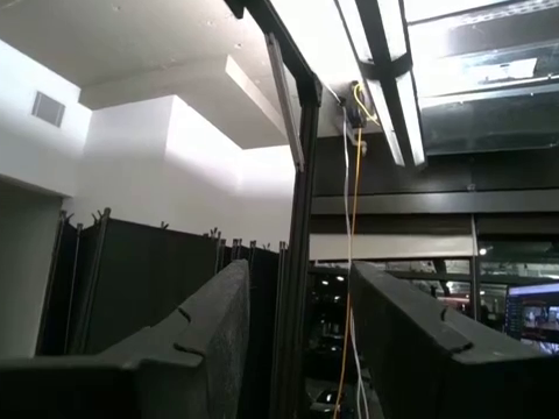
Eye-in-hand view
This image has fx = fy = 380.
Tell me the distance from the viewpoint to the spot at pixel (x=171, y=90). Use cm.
352.2
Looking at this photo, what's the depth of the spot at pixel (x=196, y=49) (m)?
3.260
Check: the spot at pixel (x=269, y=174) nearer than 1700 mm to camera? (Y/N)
N
